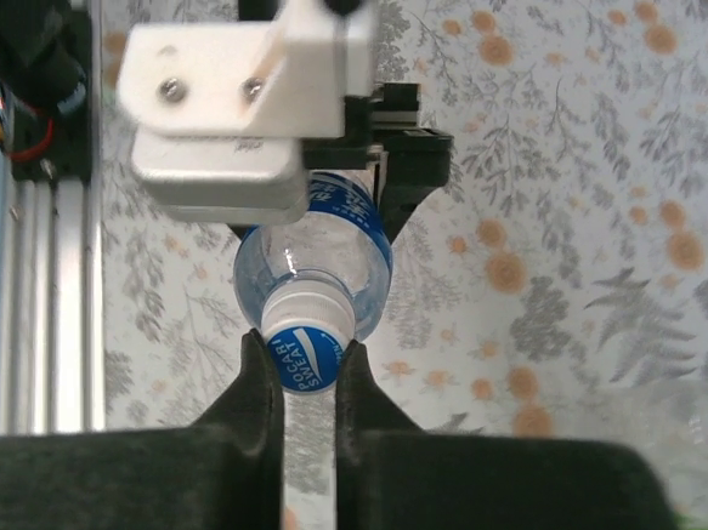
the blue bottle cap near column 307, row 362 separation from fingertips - 2.7 centimeters.
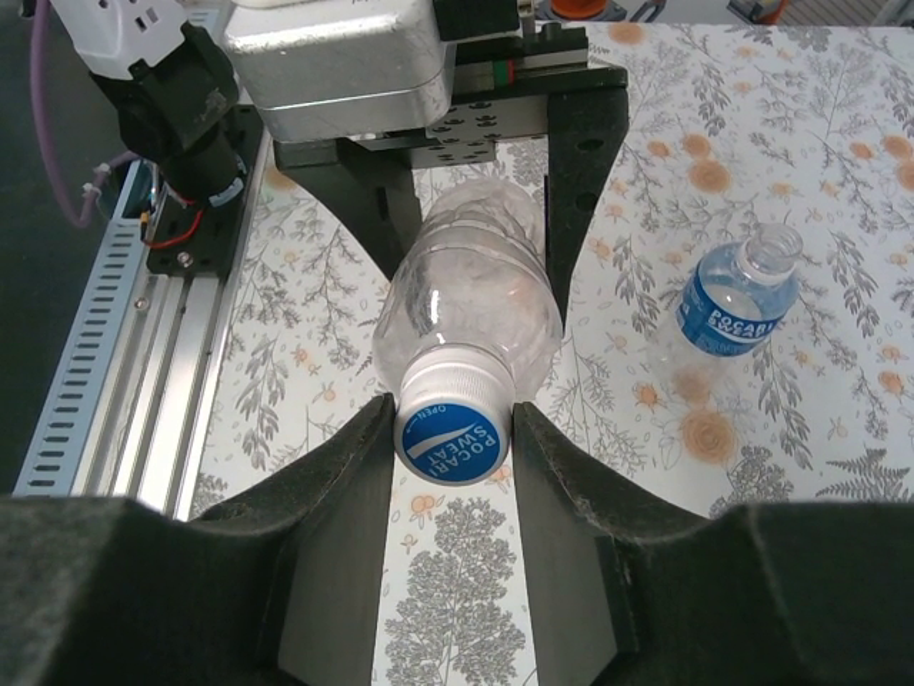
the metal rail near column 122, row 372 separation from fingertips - 39.7 centimeters.
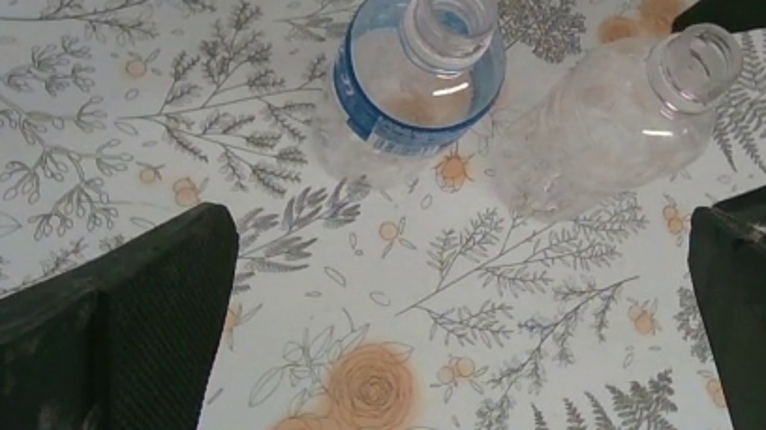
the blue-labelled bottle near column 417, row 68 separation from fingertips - 12.1 centimeters.
